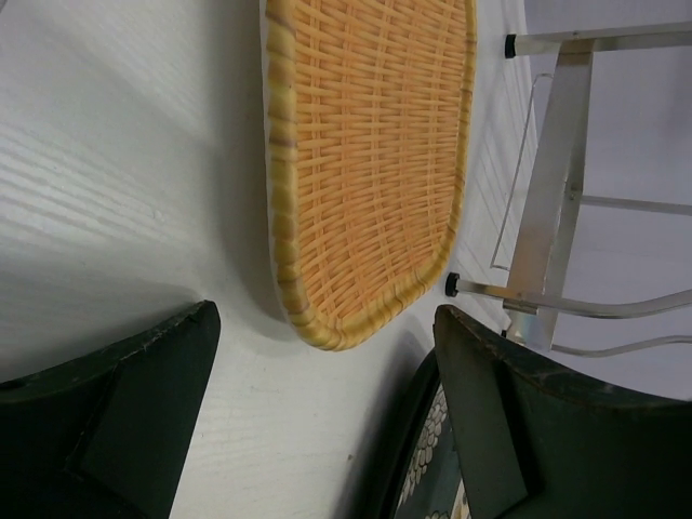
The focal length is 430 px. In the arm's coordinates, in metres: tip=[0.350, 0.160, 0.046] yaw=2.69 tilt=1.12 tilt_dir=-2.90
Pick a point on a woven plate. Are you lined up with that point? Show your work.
Woven plate: at (371, 76)
Going straight down, the gripper lands at: (290, 303)
Offset right in the image ≈ 0.078 m
Offset up in the image ≈ 0.088 m
Image right, in the arm's axes = (cos(yaw), sin(yaw)) = (cos(2.69), sin(2.69)) = (-0.900, 0.436)
Image up, in the arm's axes = (-sin(yaw), cos(yaw)) = (-0.436, -0.900)
Move = offset right × image right + offset up × image up = 0.078 × (-0.900, 0.436) + 0.088 × (-0.436, -0.900) = (-0.109, -0.045) m
New position = tip + move = (0.350, 0.160) + (-0.109, -0.045) = (0.241, 0.115) m
Length of the move = √((-0.109)² + (-0.045)²) = 0.118 m
Lined up (within 0.02 m)? 0.118 ≥ 0.02, so no
